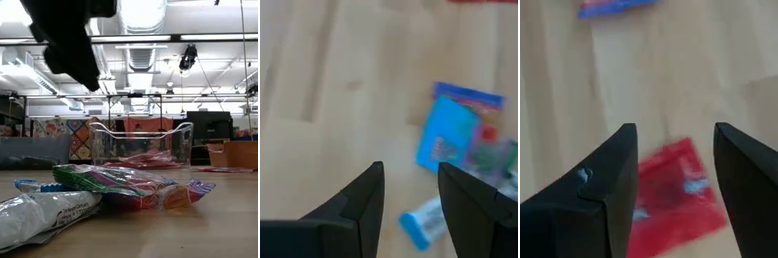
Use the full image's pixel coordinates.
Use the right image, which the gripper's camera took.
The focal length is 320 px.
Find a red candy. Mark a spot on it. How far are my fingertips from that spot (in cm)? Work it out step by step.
Where the fingertips would meet: at (684, 140), depth ≈ 10.9 cm
Red candy: at (675, 195), depth ≈ 21.7 cm
Ahead = object depth - fingertip depth = 21.7 - 10.9 = 10.8 cm
Right of the fingertips ≈ 0.4 cm
Down from the fingertips ≈ 5.6 cm
Straight-line distance = √(ahead² + right² + down²) = √(10.8² + 0.4² + 5.6²) = 12.2 cm
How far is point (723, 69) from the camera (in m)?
0.230
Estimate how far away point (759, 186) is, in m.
0.074
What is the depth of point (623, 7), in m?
0.251
